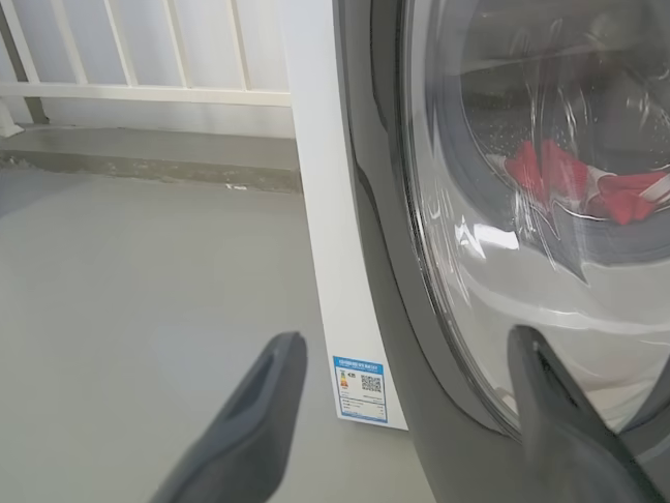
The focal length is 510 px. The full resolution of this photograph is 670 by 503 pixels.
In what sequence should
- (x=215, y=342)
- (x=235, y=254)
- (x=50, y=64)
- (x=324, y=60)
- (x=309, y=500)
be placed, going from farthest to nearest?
(x=50, y=64)
(x=235, y=254)
(x=215, y=342)
(x=309, y=500)
(x=324, y=60)

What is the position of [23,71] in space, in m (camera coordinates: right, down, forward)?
(-0.776, -0.451, 1.387)

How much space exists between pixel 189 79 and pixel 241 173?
0.254 metres

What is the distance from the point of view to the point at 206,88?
126.0cm

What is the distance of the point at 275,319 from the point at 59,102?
101.2cm

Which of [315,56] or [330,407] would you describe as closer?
[315,56]

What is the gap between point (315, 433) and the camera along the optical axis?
2.146ft

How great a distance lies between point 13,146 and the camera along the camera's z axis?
1.449 m

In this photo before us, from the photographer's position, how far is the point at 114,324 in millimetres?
899

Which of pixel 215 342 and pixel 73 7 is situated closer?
pixel 215 342

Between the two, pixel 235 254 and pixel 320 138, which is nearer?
pixel 320 138

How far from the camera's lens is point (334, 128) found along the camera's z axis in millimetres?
438

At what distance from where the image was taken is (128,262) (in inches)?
42.30

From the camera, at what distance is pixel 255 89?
122.2 centimetres

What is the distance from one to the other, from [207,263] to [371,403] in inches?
21.45

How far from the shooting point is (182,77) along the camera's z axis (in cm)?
125.9

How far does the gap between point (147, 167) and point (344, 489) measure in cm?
101.5

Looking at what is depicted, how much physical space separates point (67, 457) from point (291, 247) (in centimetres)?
52.3

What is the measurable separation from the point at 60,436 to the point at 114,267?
0.426 metres

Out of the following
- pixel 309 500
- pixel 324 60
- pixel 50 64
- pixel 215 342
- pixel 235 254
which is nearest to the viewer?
pixel 324 60

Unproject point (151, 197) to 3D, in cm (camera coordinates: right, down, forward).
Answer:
(-44.2, -13.1, 132.2)

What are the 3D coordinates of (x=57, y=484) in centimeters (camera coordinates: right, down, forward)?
(-31.9, 27.1, 63.1)

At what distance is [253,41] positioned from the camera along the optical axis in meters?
1.160
